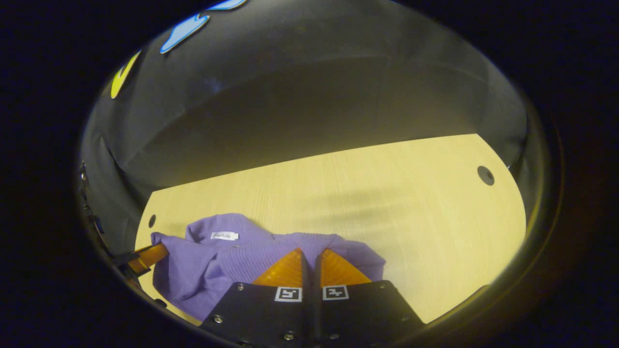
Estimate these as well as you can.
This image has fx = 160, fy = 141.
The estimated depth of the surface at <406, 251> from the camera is 5.6 inches.
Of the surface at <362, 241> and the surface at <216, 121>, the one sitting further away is the surface at <216, 121>.
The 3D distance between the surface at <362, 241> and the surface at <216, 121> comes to 12.1 inches.
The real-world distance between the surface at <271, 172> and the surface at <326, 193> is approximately 5.0 inches.
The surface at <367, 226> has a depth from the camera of 7.2 inches.
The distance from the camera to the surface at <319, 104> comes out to 8.3 inches.
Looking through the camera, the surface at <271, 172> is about 11.8 inches away.
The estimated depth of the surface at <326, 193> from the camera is 9.3 inches.
